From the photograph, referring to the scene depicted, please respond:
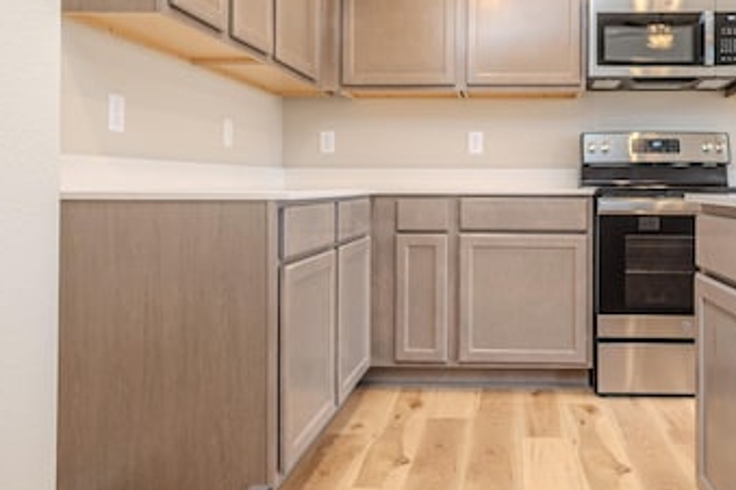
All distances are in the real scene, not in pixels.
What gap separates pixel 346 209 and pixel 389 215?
1.55 feet

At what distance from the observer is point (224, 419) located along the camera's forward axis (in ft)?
6.06

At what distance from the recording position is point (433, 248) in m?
2.88

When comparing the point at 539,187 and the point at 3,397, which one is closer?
the point at 3,397

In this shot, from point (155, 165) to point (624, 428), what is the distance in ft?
6.15

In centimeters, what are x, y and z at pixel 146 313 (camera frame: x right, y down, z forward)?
(-54, 16, 185)

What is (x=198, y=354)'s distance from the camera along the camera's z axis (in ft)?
6.05

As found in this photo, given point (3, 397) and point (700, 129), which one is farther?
point (700, 129)

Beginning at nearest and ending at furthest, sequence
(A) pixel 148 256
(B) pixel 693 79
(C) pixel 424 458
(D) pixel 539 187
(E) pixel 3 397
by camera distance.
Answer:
(E) pixel 3 397
(A) pixel 148 256
(C) pixel 424 458
(B) pixel 693 79
(D) pixel 539 187

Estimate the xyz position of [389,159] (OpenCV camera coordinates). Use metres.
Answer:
(0.12, -0.44, 3.44)

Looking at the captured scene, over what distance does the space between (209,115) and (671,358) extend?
6.96 ft

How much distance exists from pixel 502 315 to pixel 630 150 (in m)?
1.04

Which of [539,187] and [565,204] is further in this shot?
[539,187]

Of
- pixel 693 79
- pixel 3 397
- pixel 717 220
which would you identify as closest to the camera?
pixel 3 397

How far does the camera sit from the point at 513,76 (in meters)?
2.93

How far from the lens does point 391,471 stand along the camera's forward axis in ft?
6.99

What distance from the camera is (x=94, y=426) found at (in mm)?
1915

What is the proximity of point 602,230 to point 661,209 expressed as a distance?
0.86 ft

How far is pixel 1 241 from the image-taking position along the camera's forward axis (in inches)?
29.6

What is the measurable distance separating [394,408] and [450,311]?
458 millimetres

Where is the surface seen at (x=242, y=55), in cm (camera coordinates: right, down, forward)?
(-42, -66, 235)

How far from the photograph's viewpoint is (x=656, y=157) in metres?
3.00

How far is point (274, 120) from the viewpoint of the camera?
343cm
